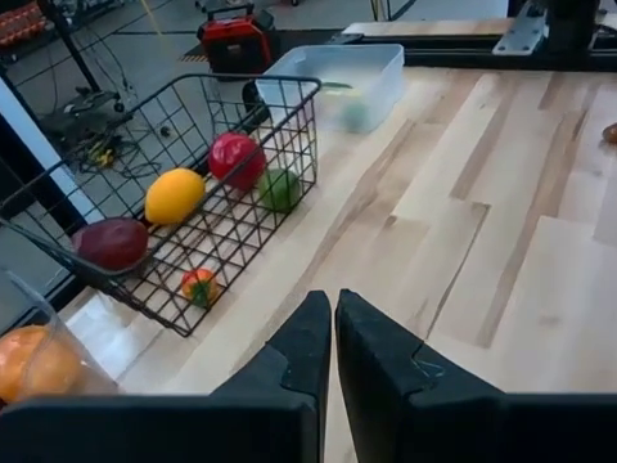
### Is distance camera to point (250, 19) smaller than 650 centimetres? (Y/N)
Y

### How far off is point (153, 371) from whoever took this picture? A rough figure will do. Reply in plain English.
As far as I can tell, point (153, 371) is 36 centimetres from the camera.

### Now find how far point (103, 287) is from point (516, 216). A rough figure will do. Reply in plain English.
The direct distance between point (516, 216) and point (103, 287) works out to 42 centimetres.

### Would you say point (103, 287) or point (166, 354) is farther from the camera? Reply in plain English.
Looking at point (103, 287) and point (166, 354), the one further back is point (103, 287).

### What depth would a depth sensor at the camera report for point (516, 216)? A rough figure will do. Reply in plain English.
Point (516, 216) is at a depth of 40 centimetres.

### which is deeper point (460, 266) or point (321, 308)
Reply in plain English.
In this photo, of point (460, 266) and point (321, 308), the more distant one is point (460, 266).

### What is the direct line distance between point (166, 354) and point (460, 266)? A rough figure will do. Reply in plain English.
The segment joining point (166, 354) and point (460, 266) has a length of 28 centimetres.

